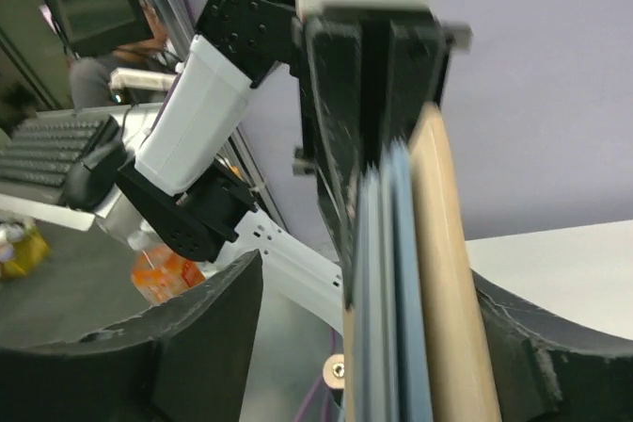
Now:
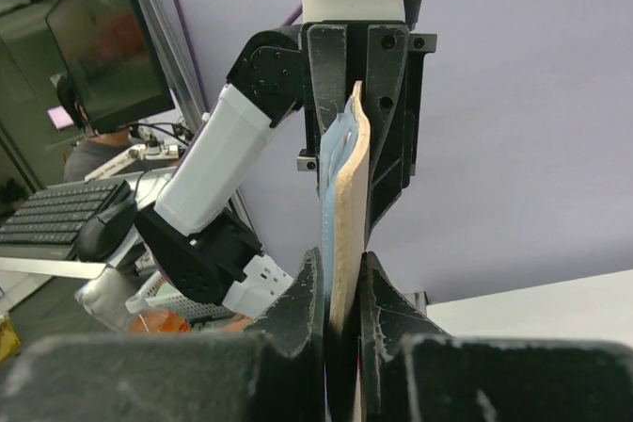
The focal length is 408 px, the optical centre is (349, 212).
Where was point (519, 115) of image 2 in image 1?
[555, 43]
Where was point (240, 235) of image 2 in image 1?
[231, 190]
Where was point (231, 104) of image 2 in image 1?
[204, 59]
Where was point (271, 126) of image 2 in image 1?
[252, 87]
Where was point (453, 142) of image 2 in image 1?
[475, 74]
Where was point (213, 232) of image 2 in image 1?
[202, 188]
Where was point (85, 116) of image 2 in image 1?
[63, 36]
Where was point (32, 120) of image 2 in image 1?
[28, 20]
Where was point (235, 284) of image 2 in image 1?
[227, 244]
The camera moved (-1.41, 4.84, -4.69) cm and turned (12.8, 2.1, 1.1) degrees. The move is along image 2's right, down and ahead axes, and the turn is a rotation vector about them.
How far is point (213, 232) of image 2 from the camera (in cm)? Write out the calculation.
Same point in image 1: (202, 188)
Lens distortion: small
Without the rotation = (202, 188) rotated by (-12.8, -2.1, -1.1) degrees = (183, 283)
Parallax in y = 283 - 232 = 51 px
Pixels from centre = 283 - 212 = 71 px
Depth = (focal length × move down - pixels from centre × move ahead) / parallax = (408 × 4.84 - 71 × (-4.69)) / 51 = (1974.72 - (-332.99)) / 51 = 2307.71 / 51 = 45.2 cm
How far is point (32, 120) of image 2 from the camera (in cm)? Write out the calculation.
Same point in image 1: (28, 20)
Lens distortion: small
Without the rotation = (28, 20) rotated by (-12.8, -2.1, -1.1) degrees = (26, 124)
Parallax in x = 26 - 32 = -6 px, too small to triangulate
Estimated depth ≈ 408.7 cm
